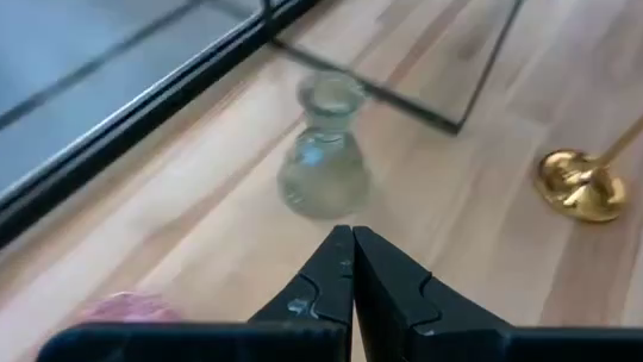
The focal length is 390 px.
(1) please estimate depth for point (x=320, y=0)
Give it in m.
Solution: Approximately 0.449 m.
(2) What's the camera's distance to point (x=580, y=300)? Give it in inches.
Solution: Approximately 10.0 in.
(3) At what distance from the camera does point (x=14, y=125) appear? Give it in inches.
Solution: Approximately 48.9 in.
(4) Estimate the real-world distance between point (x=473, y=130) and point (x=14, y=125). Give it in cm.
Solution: Approximately 145.9 cm.
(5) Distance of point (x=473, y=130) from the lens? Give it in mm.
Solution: Approximately 338 mm.
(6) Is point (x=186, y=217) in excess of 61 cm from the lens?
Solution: No.
